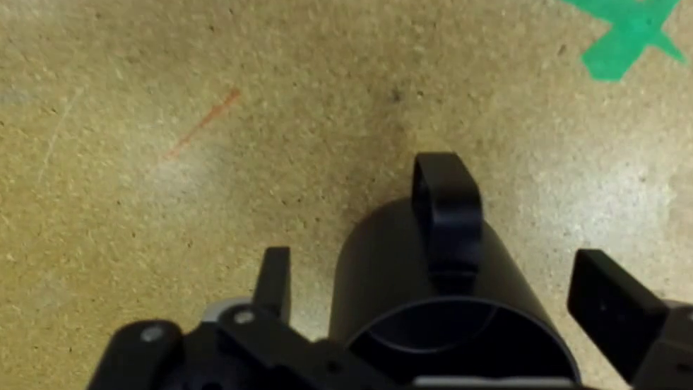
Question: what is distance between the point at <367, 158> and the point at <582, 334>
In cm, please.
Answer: 15.4

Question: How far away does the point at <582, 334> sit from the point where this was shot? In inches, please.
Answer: 11.2

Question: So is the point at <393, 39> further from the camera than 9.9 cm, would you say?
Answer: Yes

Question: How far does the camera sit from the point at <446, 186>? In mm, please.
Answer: 180

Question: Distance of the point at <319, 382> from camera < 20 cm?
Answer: Yes

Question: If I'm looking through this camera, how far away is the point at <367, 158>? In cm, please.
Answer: 25.1

